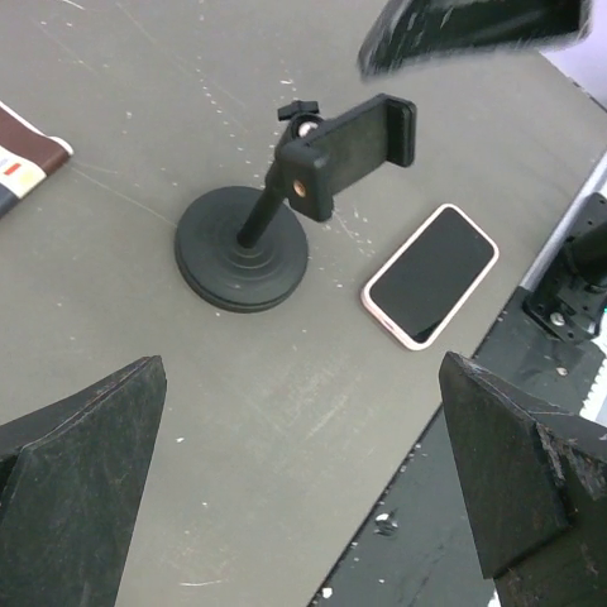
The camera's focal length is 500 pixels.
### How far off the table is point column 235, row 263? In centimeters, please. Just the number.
1.6

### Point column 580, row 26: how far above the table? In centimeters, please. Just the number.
28.5

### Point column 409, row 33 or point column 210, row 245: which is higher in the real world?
point column 409, row 33

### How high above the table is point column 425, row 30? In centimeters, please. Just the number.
26.2

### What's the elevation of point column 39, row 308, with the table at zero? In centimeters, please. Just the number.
0.0

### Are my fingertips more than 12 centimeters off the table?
yes

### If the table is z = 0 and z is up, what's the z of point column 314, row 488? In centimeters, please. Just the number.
0.0

